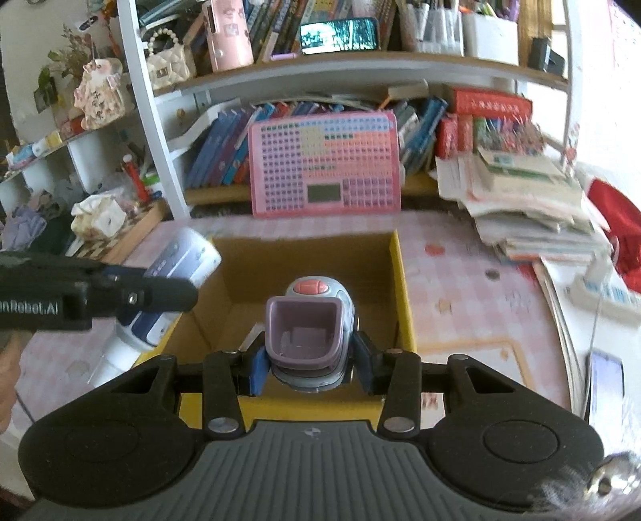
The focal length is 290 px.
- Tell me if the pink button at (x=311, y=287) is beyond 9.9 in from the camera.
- No
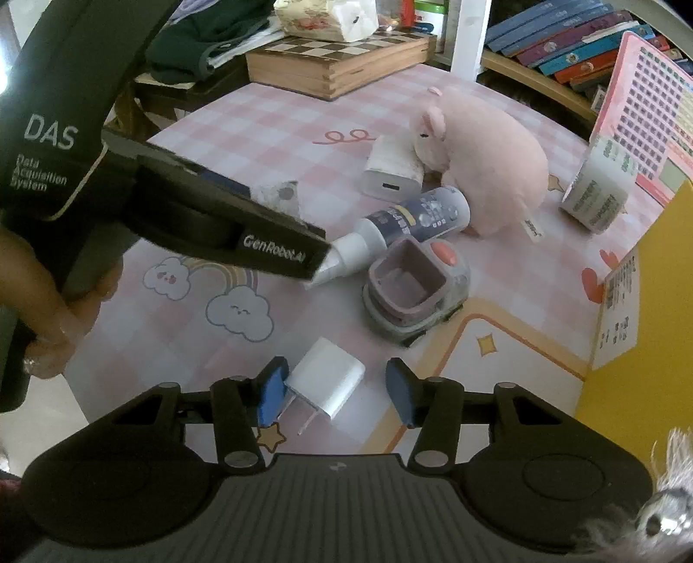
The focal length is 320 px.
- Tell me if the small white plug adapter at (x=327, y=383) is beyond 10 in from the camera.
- No
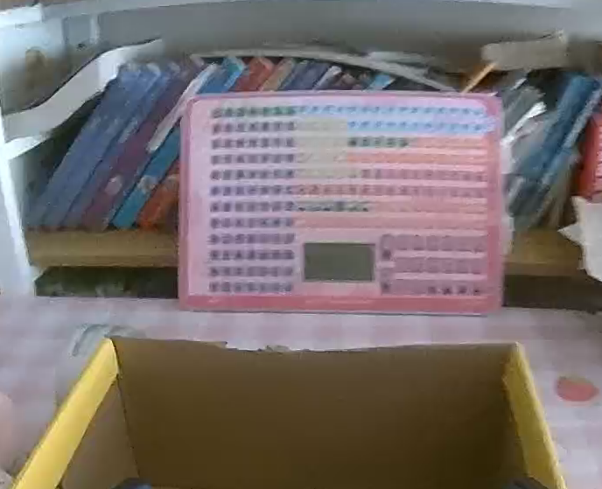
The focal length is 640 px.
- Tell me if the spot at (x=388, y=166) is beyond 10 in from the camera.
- Yes
